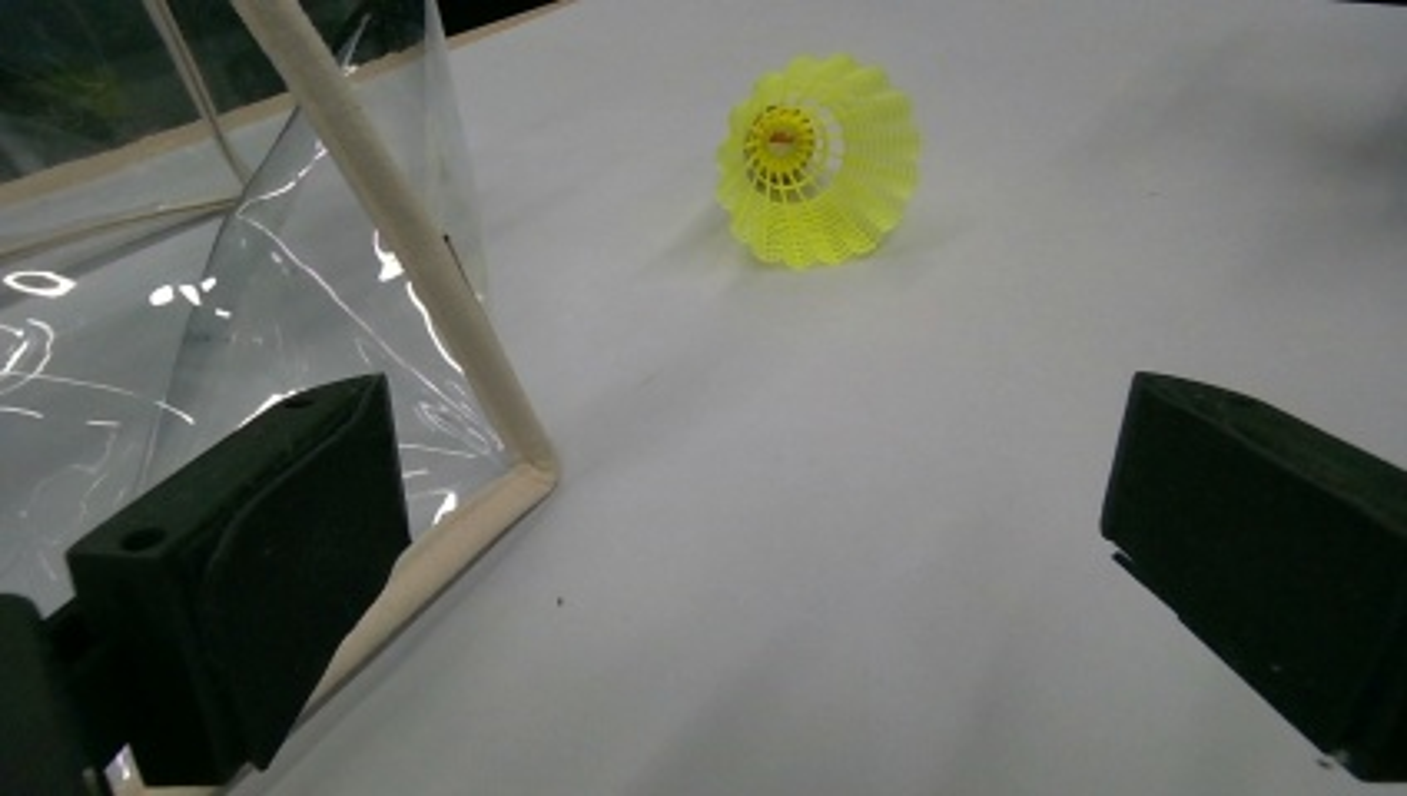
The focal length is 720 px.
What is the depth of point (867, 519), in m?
0.162
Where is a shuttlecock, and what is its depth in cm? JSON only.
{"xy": [817, 154], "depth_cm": 23.7}
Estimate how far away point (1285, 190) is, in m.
0.262
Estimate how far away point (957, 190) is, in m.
0.273
